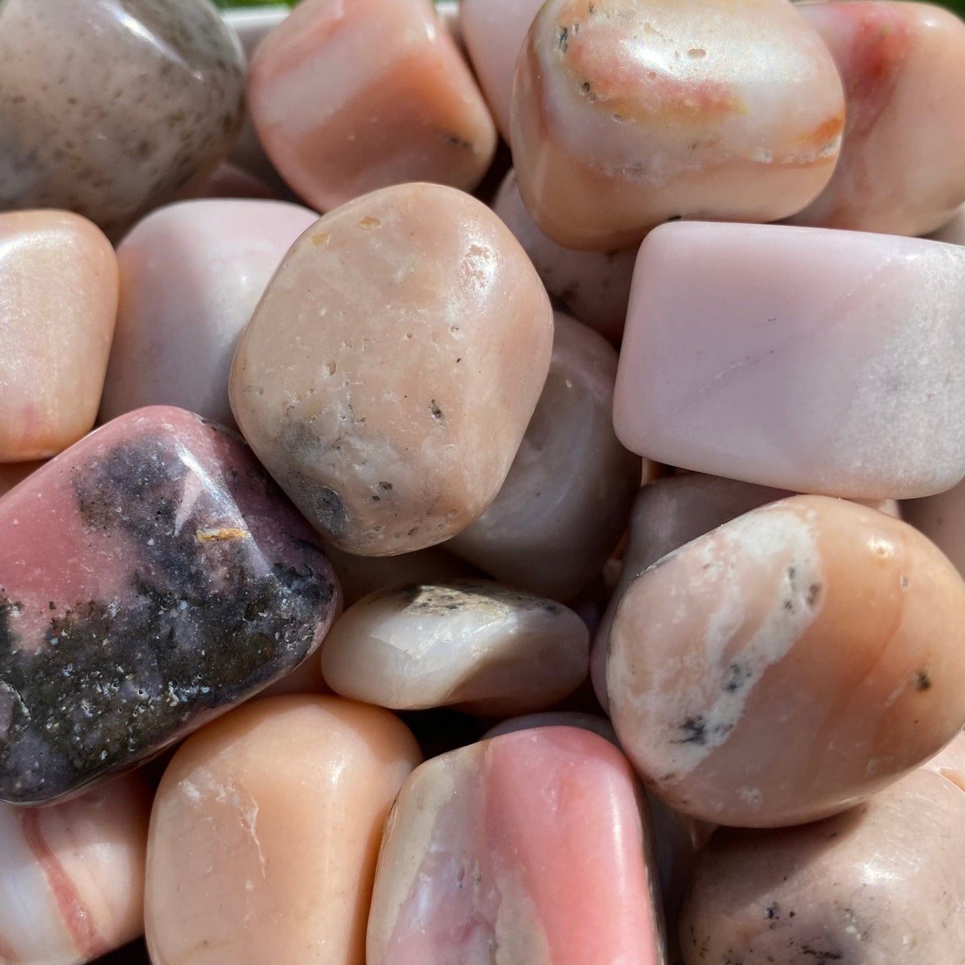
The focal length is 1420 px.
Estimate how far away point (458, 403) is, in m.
0.089
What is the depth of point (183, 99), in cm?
10.8
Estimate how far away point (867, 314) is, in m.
0.090
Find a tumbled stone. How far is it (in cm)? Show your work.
Position in the image: (396, 366)
Edges: (344, 549), (445, 187)
Span in the image = √((445 - 344)² + (549 - 187)²) = 376 px
Physical span ≈ 2.4 cm
Depth = focal length × physical span / span in the image = 1420 × 2.4 / 376 = 9.1 cm
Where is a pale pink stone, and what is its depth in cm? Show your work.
Position in the image: (193, 300)
Edges: (112, 418), (249, 200)
Span in the image = √((249 - 112)² + (418 - 200)²) = 257 px
Physical span ≈ 1.9 cm
Depth = focal length × physical span / span in the image = 1420 × 1.9 / 257 = 10.5 cm
